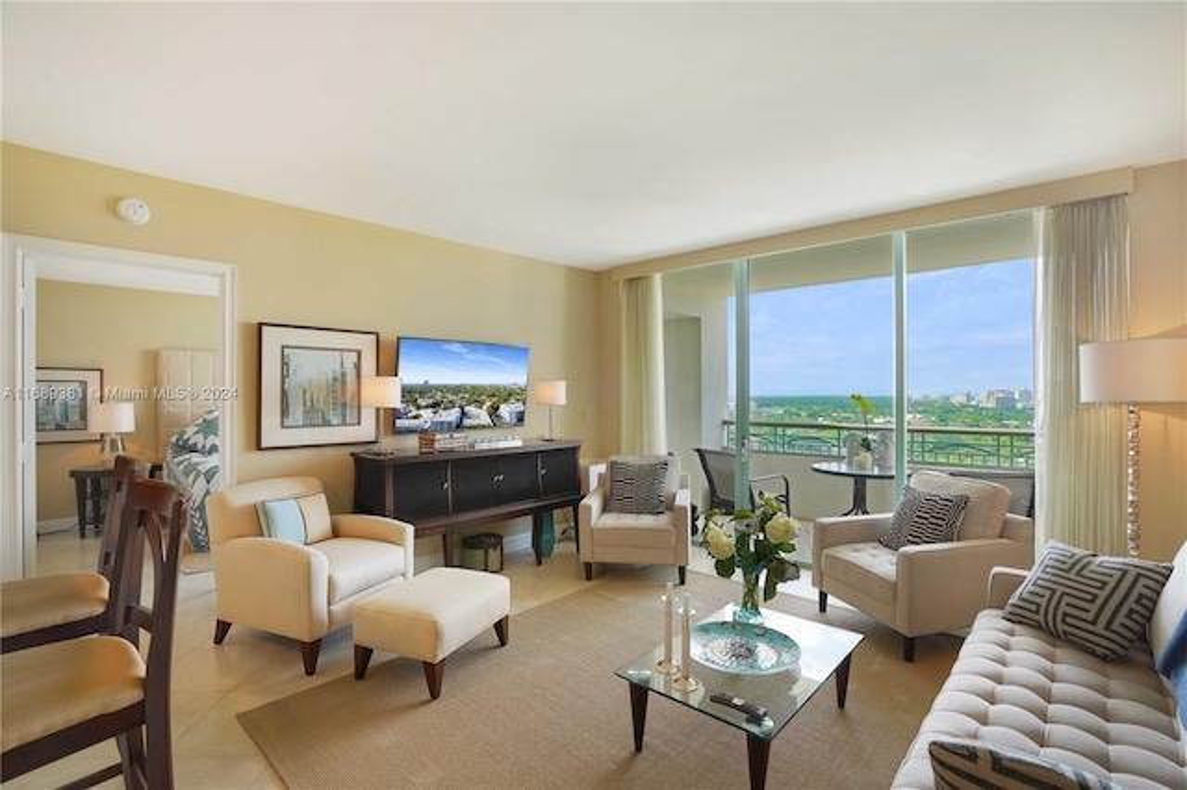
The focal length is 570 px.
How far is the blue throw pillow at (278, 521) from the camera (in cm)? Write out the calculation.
Edges: (259, 521), (305, 521)
Actual size ~ 25.2 cm
Size in the image = 305 - 259 = 46 px
Distance from the camera = focal length * actual size / size in the image = 570 * 25.2 / 46 = 312.3 cm
